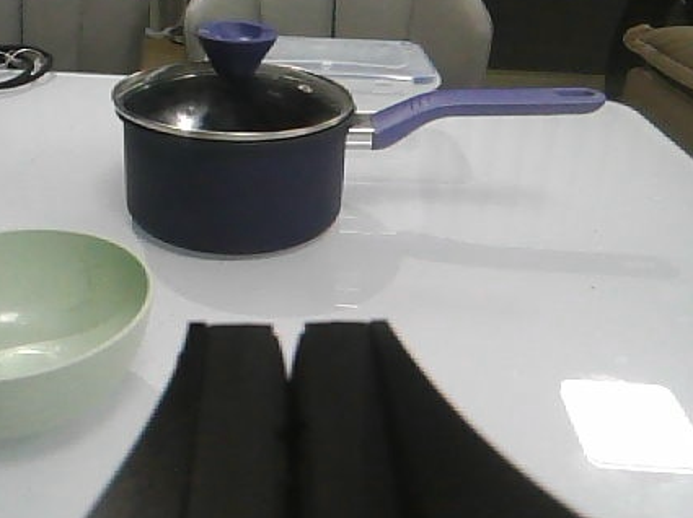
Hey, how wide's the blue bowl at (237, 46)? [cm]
4.5 cm
